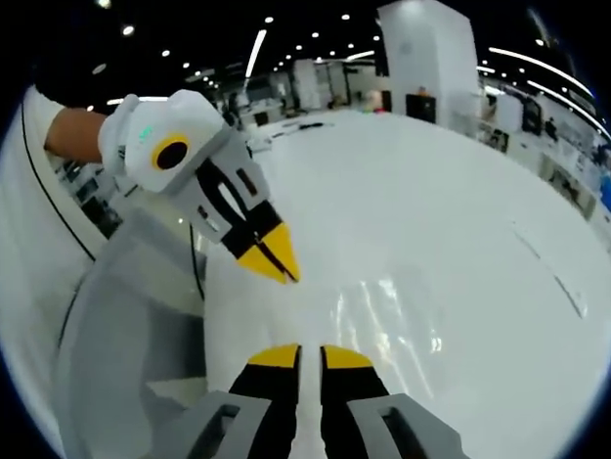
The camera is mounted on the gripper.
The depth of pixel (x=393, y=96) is 84.4 inches.
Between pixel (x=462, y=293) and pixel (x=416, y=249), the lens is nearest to pixel (x=462, y=293).
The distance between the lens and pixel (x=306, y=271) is 10.9 inches.
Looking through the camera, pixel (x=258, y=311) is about 9.5 inches away.
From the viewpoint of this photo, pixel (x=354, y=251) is 11.3 inches away.
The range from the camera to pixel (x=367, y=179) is 16.8 inches.
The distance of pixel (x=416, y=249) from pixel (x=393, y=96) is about 109.6 inches.
